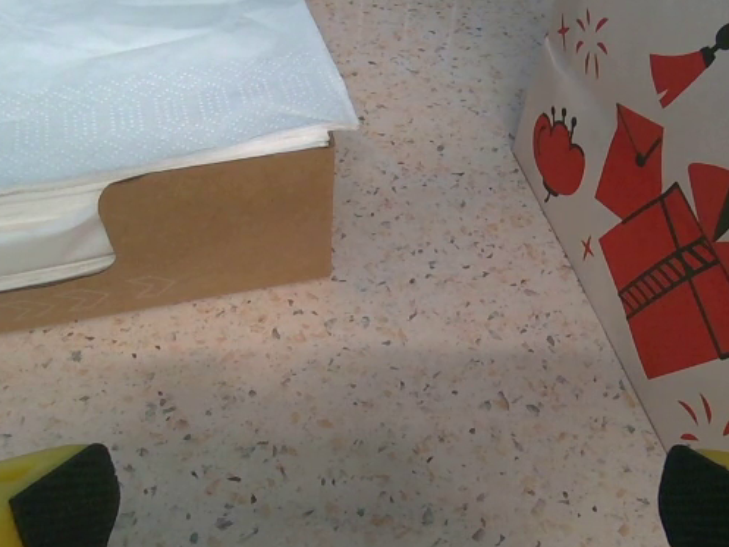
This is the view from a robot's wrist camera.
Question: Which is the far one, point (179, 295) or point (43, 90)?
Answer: That's point (179, 295).

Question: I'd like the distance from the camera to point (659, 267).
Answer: The depth is 15.7 cm.

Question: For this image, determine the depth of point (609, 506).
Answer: I'd estimate 15.6 cm.

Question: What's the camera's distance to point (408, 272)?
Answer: Point (408, 272) sits about 20.1 cm away.

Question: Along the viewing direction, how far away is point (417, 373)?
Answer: The depth is 17.8 cm.

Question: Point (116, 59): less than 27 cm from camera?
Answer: yes

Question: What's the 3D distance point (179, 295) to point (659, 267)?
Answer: About 14.4 cm apart.

